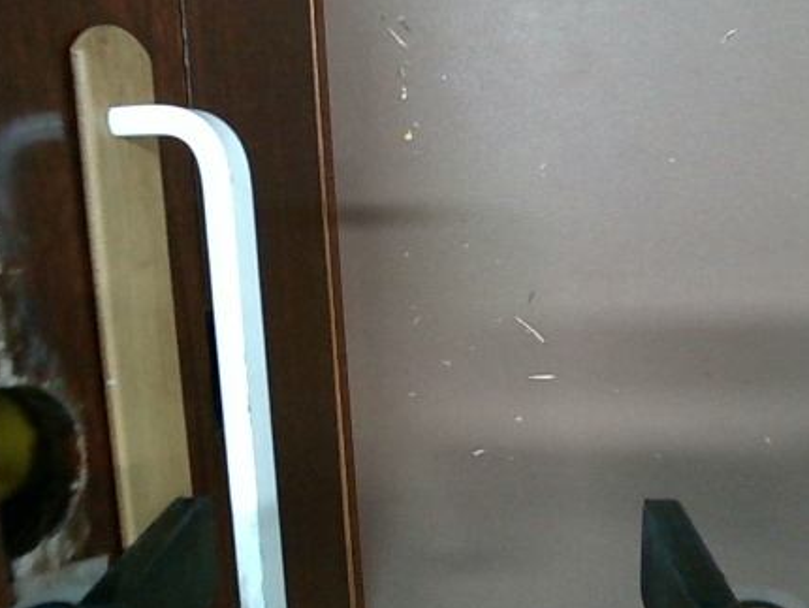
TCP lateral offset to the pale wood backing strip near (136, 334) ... 0.08 meters left
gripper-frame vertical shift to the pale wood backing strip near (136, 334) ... 0.04 meters up
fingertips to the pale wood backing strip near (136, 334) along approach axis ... 0.03 meters
